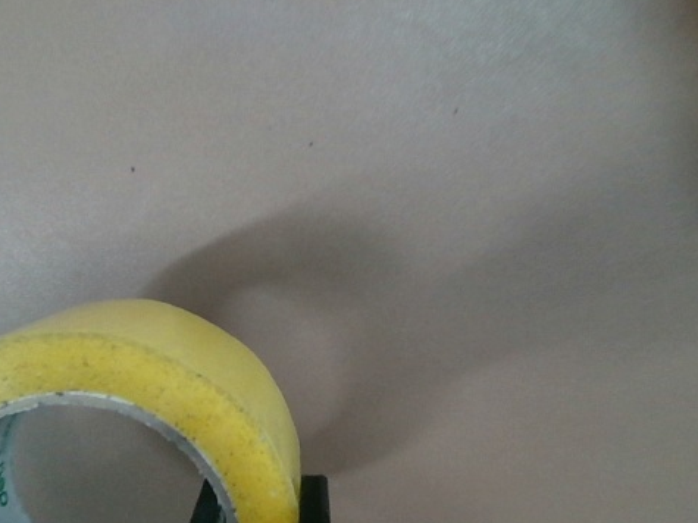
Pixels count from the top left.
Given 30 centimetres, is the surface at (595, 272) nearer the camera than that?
Yes.

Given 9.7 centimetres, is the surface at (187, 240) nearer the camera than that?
No.

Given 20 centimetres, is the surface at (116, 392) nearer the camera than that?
Yes.

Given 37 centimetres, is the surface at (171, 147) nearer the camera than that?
Yes.

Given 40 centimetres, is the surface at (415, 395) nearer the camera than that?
Yes.

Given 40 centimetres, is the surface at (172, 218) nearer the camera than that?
Yes.

